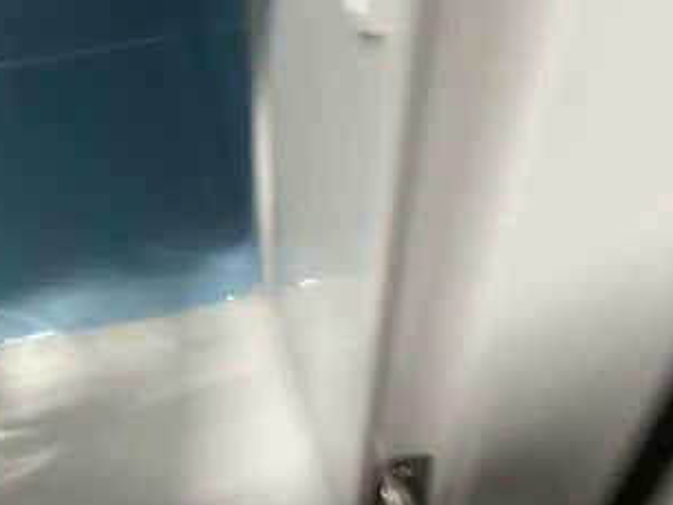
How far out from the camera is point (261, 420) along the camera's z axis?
0.876 feet

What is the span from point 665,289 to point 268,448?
158 millimetres

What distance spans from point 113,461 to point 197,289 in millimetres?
57

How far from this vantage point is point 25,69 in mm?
340

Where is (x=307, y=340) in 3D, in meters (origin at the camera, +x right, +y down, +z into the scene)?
(-0.007, 0.021, 0.238)

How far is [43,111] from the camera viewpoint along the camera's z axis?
33.0 cm

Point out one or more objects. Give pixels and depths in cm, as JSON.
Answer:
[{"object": "incubator floor", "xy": [131, 497], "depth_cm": 25.4}]

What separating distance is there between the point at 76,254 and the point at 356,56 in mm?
179

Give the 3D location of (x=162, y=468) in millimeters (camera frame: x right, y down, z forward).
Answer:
(-46, 57, 259)

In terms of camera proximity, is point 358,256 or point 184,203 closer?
point 358,256

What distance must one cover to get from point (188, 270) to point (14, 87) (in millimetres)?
106

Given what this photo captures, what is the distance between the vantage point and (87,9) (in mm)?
343

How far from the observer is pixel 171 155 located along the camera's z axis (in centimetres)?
31.8

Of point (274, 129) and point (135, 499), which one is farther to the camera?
point (135, 499)

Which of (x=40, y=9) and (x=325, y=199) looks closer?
(x=325, y=199)

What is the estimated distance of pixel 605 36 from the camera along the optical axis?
0.107 metres

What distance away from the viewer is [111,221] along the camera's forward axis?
30.3 cm

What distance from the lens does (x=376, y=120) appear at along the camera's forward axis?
13.9 centimetres
